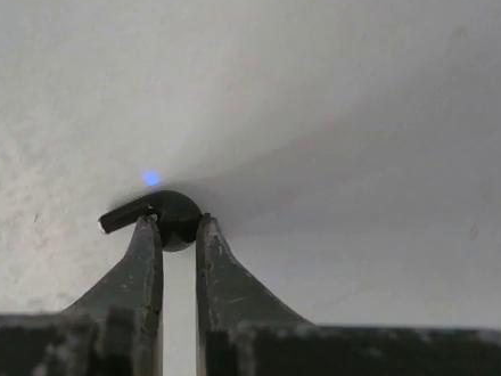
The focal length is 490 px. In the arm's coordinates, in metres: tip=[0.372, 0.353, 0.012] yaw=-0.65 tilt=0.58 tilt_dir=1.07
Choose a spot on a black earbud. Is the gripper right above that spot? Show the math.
Black earbud: pixel (163, 207)
Where the gripper would land: (181, 222)
Error right in the picture ~ -0.005 m
Error up in the picture ~ 0.006 m
Picture right, in the arm's axes = (cos(yaw), sin(yaw)) = (cos(-0.65), sin(-0.65)) = (0.796, -0.605)
Picture up, in the arm's axes = (-sin(yaw), cos(yaw)) = (0.605, 0.796)
Move = error right * picture right + error up * picture up = -0.005 * (0.796, -0.605) + 0.006 * (0.605, 0.796) = (0.000, 0.008) m
Target = tip + move = (0.372, 0.353) + (0.000, 0.008) = (0.372, 0.361) m
Distance to move = sqrt(0.000**2 + 0.008**2) = 0.008 m
Lined up (within 0.02 m)? 0.008 < 0.02, so yes
